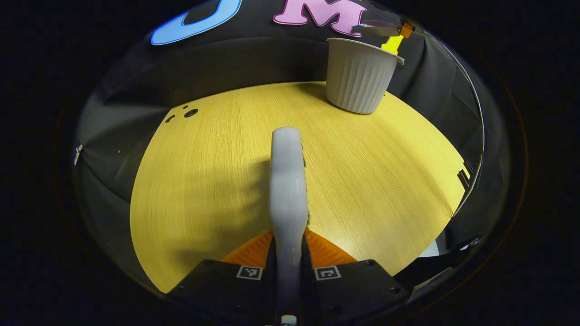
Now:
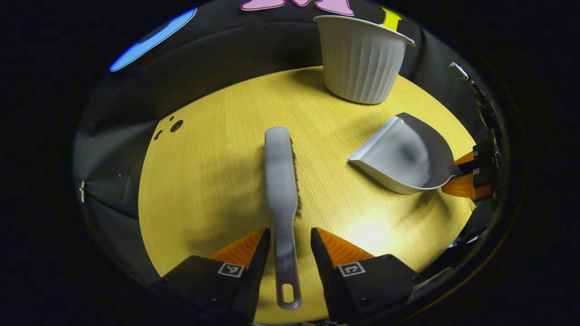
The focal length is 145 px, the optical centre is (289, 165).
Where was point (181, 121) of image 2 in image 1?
[196, 110]
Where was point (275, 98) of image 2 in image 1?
[283, 102]
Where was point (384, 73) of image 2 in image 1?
[374, 88]
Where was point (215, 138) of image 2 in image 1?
[231, 124]
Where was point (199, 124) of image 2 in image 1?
[215, 114]
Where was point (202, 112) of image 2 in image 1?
[219, 105]
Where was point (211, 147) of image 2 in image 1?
[226, 130]
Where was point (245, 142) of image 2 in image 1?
[257, 129]
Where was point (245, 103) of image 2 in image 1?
[258, 103]
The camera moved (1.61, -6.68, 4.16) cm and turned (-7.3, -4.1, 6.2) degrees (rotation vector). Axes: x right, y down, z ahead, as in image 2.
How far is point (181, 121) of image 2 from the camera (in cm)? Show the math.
Same point in image 1: (196, 110)
Lens distortion: too large to triangulate
Estimated depth ≈ 28.2 cm
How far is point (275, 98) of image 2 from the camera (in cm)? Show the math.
Same point in image 1: (283, 102)
Lens distortion: too large to triangulate
Estimated depth ≈ 27.5 cm
